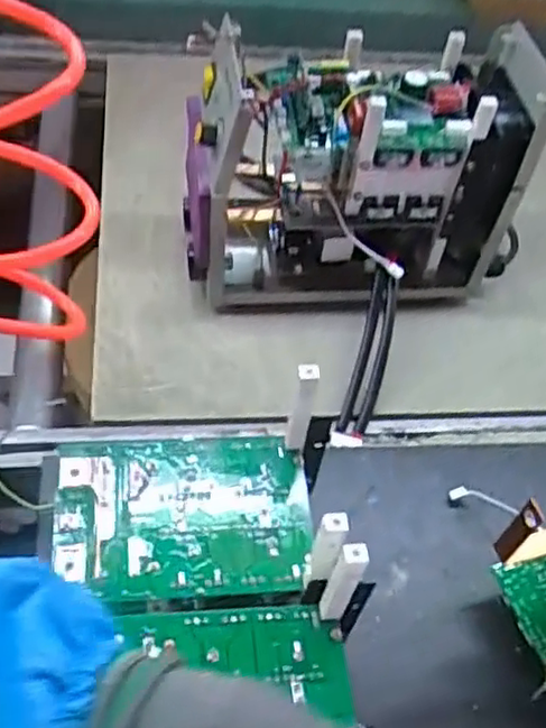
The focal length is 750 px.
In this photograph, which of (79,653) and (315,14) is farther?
(315,14)

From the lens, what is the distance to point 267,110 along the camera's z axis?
74.1cm

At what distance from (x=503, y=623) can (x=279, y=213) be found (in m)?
0.434

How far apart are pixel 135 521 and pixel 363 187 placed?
389mm

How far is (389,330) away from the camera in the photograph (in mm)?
760

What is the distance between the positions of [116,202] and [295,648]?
2.027ft

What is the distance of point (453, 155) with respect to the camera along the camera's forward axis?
27.22 inches

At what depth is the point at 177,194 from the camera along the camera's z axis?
83.7 cm

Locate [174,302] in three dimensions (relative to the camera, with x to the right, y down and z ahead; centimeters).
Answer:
(-10.0, -6.2, 76.2)

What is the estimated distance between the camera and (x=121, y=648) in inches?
11.81

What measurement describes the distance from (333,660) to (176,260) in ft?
1.497

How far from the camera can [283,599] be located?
1.485 feet

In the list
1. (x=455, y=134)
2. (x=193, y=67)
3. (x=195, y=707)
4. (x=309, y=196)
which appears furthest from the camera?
(x=193, y=67)

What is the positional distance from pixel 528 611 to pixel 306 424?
228 millimetres

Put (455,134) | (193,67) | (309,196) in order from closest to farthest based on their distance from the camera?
(455,134) < (309,196) < (193,67)

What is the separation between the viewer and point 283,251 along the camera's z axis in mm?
796

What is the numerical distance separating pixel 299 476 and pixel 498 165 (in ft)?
1.222

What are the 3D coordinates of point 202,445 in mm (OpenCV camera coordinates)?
(-49, 57, 521)

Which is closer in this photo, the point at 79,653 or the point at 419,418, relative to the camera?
the point at 79,653

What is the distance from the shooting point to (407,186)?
0.714m

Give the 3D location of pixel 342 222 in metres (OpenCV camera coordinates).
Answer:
(0.069, -0.140, 0.754)

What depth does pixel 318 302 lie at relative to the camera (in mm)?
781

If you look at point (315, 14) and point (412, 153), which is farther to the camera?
point (315, 14)
